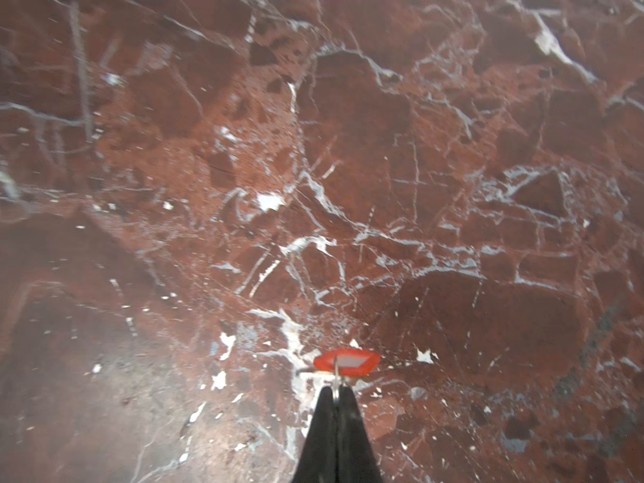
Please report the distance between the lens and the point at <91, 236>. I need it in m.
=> 0.212 metres.
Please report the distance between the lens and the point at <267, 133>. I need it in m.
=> 0.230 metres.
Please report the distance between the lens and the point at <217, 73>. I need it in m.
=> 0.244 metres.
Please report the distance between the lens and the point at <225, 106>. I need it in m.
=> 0.236 metres.
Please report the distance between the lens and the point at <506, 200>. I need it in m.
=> 0.215 metres.
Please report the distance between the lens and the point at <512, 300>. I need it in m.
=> 0.197 metres.
